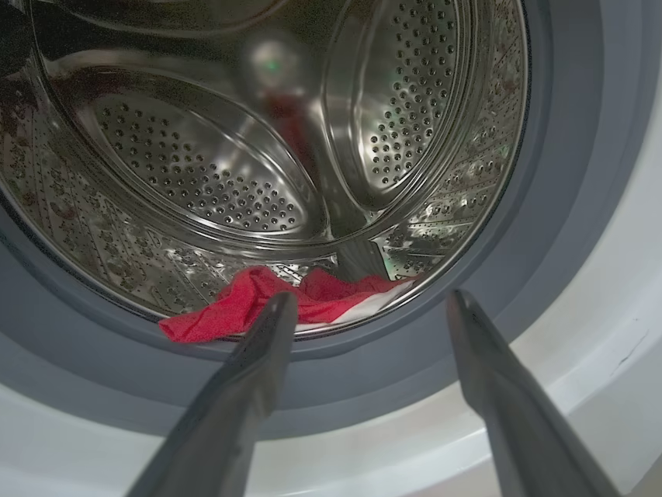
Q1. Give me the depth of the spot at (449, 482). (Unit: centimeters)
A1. In this image, the depth of the spot at (449, 482) is roughly 26.1 cm.

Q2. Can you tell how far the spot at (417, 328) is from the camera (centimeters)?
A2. The distance between the lens and the spot at (417, 328) is 26.1 cm.

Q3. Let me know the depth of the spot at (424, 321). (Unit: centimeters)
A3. The spot at (424, 321) lies at roughly 26.1 cm from the camera.

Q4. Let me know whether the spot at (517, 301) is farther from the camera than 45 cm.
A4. no

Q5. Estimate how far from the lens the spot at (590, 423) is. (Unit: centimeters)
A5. The z-distance from the camera to the spot at (590, 423) is 23.6 cm.

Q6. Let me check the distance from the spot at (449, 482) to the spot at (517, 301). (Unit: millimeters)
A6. A straight line from the spot at (449, 482) to the spot at (517, 301) would be 153 mm long.

